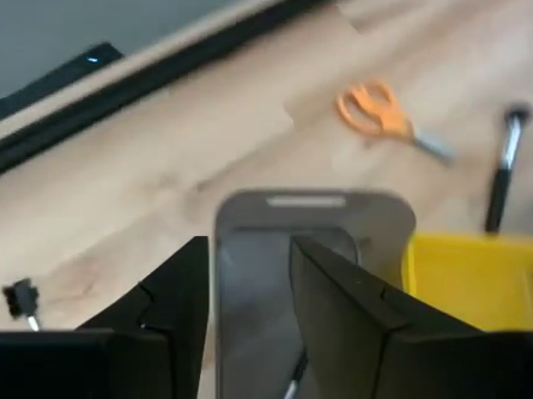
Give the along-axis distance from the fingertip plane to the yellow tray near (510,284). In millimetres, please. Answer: 190 millimetres
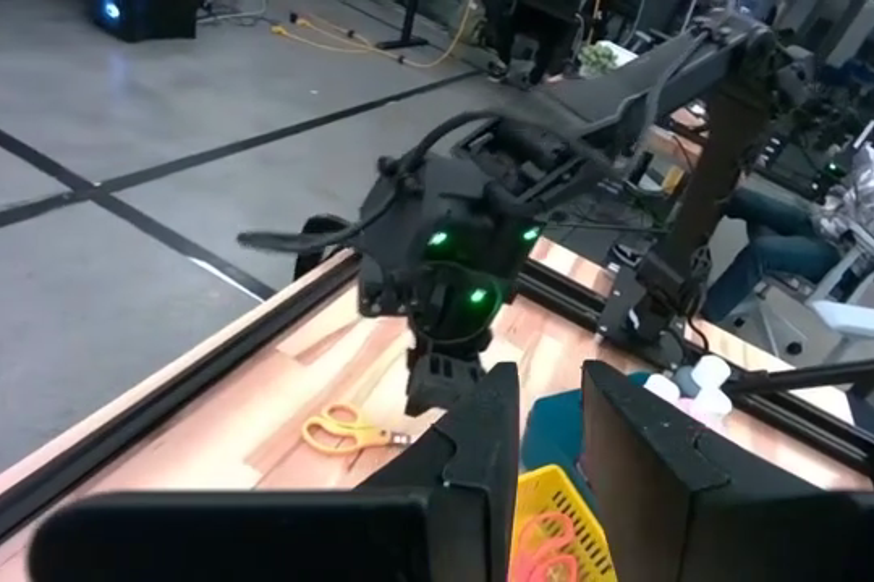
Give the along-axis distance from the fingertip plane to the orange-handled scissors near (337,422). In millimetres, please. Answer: 319 millimetres
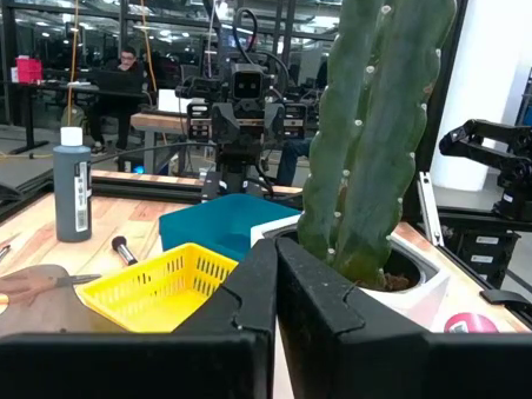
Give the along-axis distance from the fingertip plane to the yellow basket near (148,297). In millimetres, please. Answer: 250 millimetres
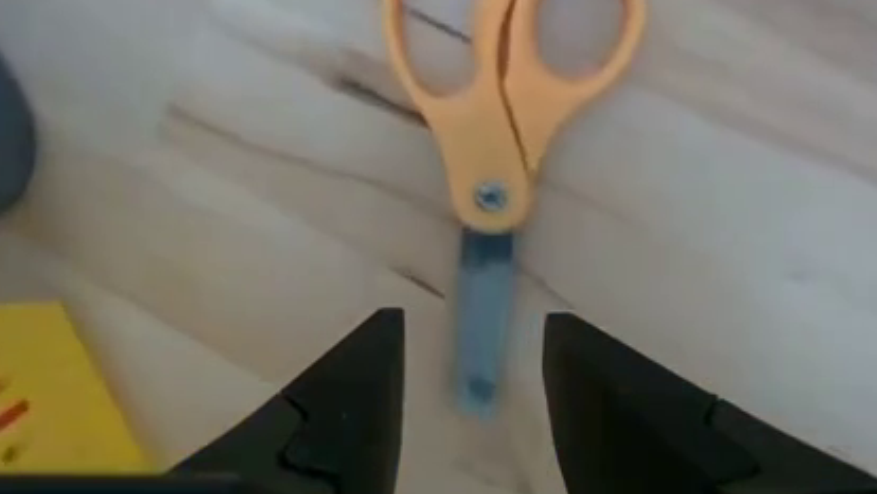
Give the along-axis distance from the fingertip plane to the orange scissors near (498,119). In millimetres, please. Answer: 55 millimetres
